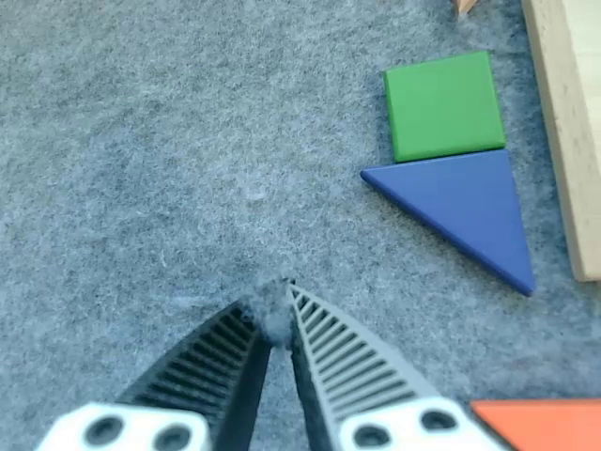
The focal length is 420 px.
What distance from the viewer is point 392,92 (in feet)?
0.476

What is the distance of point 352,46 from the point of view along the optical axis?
6.46 inches

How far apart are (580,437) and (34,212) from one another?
21.5 cm

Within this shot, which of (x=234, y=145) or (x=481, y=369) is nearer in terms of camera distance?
(x=481, y=369)

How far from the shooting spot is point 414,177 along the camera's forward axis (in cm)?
13.8

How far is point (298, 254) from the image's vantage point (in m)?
0.153

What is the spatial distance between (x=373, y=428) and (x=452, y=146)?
9.5 cm

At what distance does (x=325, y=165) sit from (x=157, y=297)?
3.20 inches

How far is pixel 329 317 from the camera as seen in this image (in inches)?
4.25

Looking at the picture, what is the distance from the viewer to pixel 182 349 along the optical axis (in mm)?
98

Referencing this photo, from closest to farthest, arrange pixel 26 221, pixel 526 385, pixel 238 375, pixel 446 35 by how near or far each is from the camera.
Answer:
pixel 238 375 → pixel 526 385 → pixel 446 35 → pixel 26 221

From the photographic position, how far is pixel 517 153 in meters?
0.141

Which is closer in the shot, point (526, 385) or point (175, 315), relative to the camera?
point (526, 385)

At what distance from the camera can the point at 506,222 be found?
0.128 meters

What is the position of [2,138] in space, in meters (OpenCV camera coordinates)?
(-0.140, -0.041, 0.199)

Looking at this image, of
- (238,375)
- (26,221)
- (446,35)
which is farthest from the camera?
(26,221)

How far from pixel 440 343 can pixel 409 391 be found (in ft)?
0.189

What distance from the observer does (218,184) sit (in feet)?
0.545

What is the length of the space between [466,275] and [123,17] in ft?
0.605

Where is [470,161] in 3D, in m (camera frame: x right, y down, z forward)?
(0.053, -0.021, 0.135)

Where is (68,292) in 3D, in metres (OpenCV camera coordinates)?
(-0.095, 0.027, 0.173)

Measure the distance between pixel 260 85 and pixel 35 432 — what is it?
0.162 metres

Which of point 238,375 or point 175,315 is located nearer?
point 238,375
